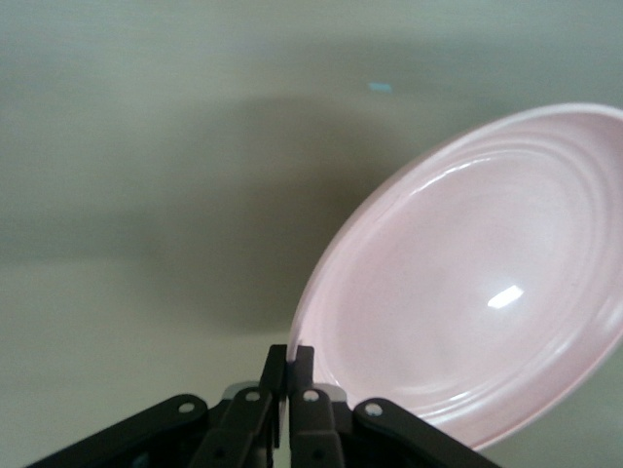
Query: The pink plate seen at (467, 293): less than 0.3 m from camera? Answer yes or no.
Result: yes
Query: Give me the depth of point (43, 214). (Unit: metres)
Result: Its depth is about 0.267 m.
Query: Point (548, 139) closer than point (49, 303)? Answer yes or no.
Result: yes
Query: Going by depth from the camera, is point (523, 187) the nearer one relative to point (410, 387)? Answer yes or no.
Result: yes
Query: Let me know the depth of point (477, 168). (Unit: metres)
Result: It's roughly 0.146 m from the lens.
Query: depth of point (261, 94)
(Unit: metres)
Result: Roughly 0.253 m from the viewpoint.
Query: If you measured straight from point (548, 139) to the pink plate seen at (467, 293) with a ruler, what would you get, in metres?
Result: About 0.073 m.
